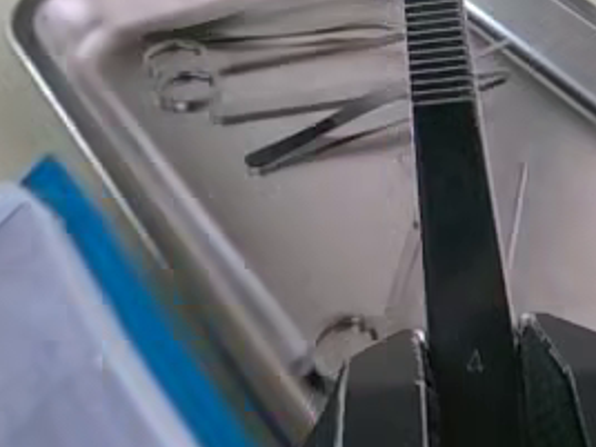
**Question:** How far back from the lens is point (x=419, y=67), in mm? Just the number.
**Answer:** 129

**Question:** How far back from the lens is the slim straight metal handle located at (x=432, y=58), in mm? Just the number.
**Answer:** 130

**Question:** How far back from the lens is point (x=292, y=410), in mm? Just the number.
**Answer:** 226

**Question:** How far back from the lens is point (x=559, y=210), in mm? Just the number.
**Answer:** 309

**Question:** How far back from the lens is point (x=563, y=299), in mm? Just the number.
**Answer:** 277

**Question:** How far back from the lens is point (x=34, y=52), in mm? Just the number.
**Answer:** 340

